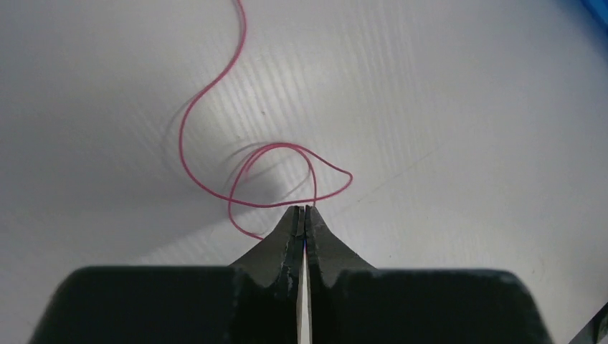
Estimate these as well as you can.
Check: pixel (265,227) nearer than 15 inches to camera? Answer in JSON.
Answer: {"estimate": true}
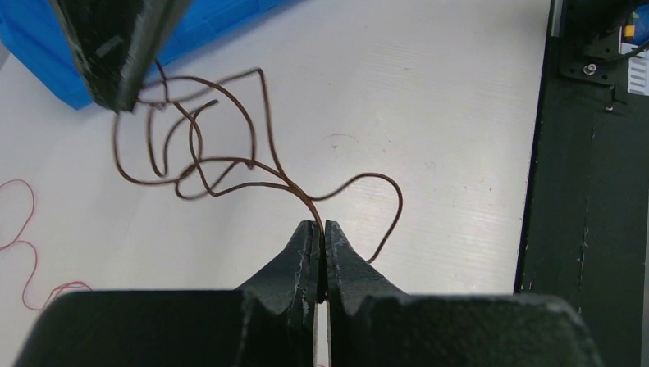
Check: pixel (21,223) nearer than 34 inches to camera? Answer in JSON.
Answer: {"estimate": true}
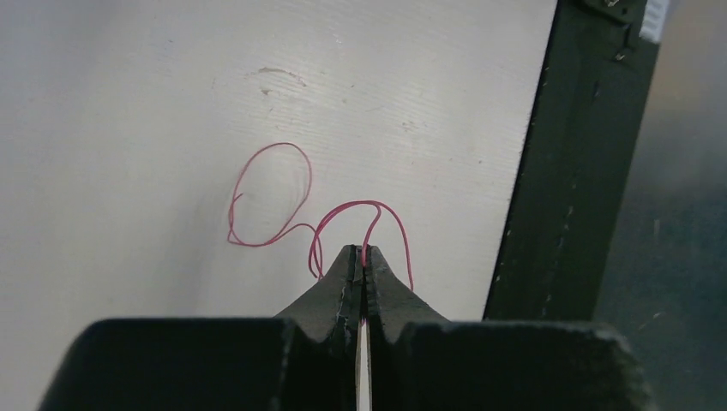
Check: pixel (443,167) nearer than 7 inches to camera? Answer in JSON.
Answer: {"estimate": false}
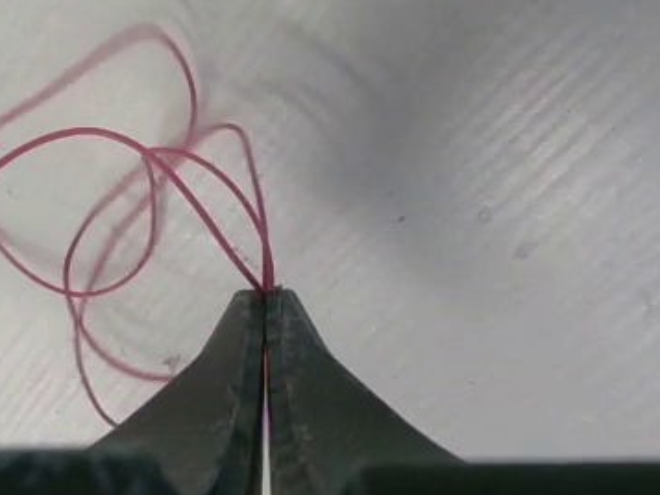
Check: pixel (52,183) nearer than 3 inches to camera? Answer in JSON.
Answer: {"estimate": false}
